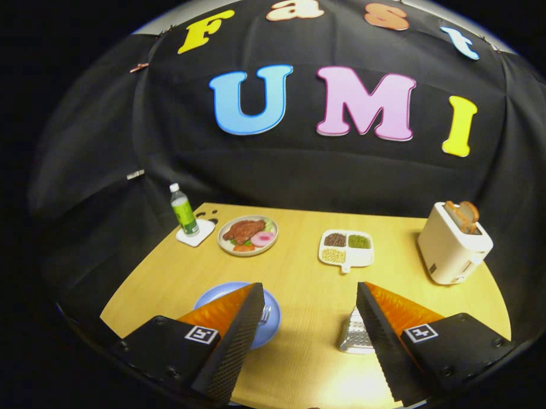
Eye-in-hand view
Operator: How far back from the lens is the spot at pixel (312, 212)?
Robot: Approximately 31.2 in.
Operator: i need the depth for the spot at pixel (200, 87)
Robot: Roughly 27.7 in from the viewpoint.
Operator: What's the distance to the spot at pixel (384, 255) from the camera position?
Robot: It's about 19.1 in away.
